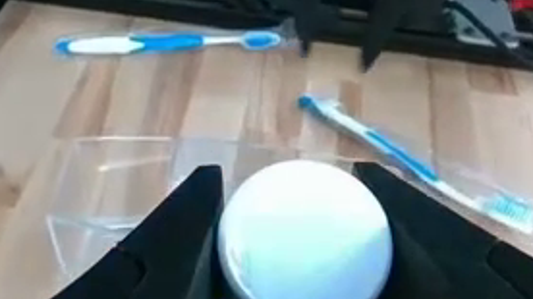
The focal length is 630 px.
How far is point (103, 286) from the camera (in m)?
0.065
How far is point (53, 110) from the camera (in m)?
0.468
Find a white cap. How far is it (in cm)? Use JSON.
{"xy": [304, 242], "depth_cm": 8.0}
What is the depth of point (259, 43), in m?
0.526
